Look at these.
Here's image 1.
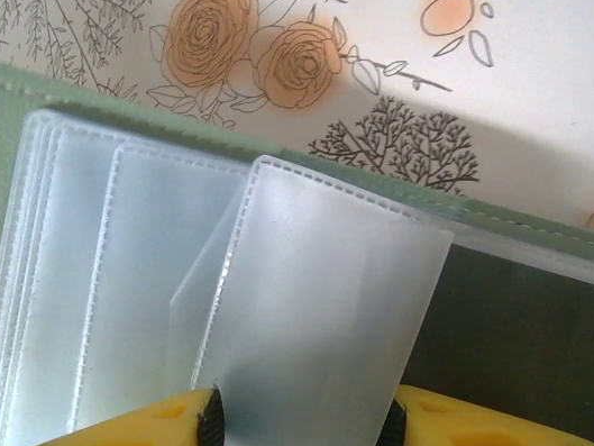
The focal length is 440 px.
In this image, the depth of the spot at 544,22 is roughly one hundred millimetres.
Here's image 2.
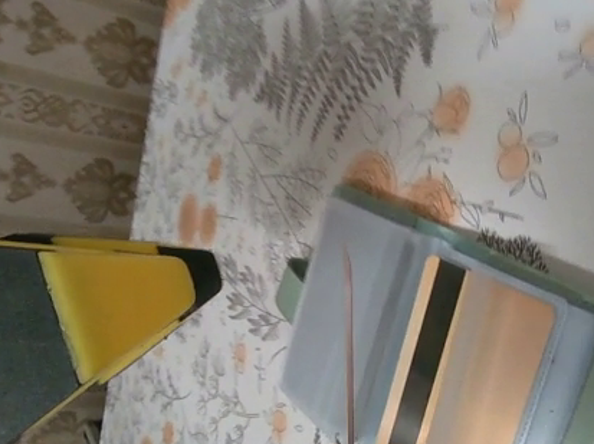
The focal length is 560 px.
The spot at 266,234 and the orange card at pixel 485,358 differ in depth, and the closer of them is the orange card at pixel 485,358.
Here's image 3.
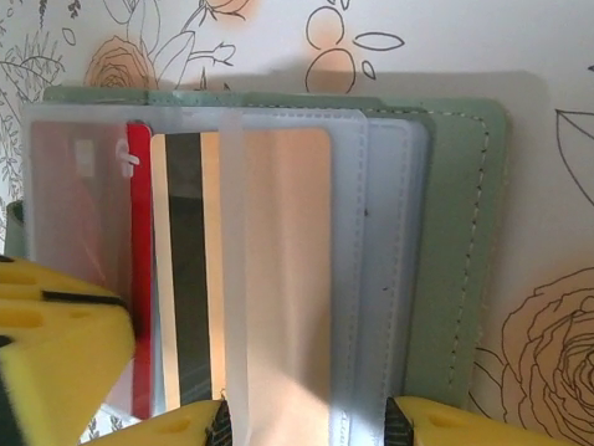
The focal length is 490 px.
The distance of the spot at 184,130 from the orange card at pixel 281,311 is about forty-nine millimetres.
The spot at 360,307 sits ninety-three millimetres from the camera.
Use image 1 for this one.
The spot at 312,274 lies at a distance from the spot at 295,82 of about seventy-three millimetres.
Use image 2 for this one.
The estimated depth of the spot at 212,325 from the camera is three hundred seventy-eight millimetres.
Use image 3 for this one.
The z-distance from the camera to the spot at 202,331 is one hundred eighteen millimetres.
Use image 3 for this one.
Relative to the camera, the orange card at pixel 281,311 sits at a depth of one hundred one millimetres.
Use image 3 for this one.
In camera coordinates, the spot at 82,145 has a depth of one hundred thirty-nine millimetres.
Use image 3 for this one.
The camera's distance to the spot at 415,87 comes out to ninety-two millimetres.
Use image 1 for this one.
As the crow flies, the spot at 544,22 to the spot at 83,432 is one hundred twenty-five millimetres.
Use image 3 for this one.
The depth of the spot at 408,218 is eighty-seven millimetres.
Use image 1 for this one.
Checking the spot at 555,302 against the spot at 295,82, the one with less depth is the spot at 555,302.
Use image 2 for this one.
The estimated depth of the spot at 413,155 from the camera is two hundred twenty-nine millimetres.
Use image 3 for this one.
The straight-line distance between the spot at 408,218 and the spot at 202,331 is fifty-nine millimetres.
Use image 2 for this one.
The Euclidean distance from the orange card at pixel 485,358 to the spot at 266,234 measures one hundred seventy-seven millimetres.
